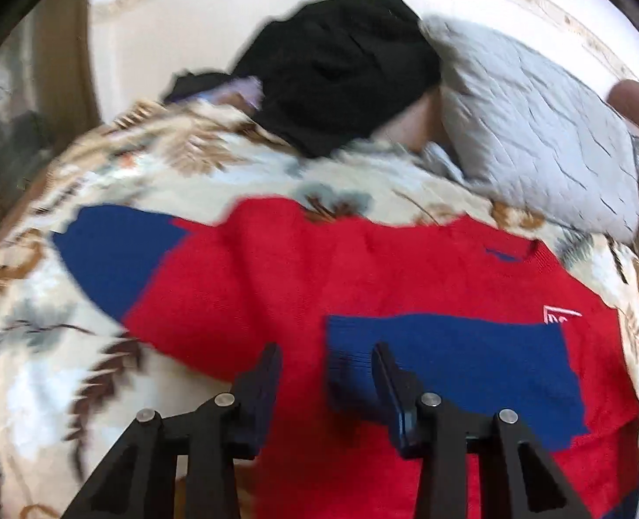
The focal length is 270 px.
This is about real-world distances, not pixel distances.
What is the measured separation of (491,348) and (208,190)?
0.318m

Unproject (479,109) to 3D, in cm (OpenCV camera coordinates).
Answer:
(21.9, -21.5, 28.2)

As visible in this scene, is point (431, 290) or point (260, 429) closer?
point (260, 429)

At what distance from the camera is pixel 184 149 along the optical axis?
0.346 meters

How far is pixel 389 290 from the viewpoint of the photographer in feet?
0.626

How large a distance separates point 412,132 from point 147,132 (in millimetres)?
491

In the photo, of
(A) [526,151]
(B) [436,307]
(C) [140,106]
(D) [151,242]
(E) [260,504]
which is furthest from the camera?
(C) [140,106]

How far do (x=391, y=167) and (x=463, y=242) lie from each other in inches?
6.27

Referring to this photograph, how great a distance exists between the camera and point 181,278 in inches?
7.51

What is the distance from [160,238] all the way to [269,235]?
0.388ft

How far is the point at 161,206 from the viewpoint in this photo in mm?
263

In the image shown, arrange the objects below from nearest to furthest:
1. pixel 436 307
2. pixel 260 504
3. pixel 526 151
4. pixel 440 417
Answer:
1. pixel 440 417
2. pixel 260 504
3. pixel 436 307
4. pixel 526 151

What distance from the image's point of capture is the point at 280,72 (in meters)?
0.388

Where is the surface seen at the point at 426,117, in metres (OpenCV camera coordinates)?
(0.184, -0.252, 0.394)

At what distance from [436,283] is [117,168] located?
46.6 centimetres

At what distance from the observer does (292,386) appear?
0.143 metres

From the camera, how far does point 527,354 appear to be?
0.486 ft

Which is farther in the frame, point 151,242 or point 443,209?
point 443,209

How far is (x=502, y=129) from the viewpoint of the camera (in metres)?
0.270

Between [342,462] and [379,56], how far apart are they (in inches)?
20.30

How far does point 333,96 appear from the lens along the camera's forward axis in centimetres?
35.7

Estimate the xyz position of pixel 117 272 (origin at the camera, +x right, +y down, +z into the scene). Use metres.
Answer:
(-0.182, 0.008, 0.191)
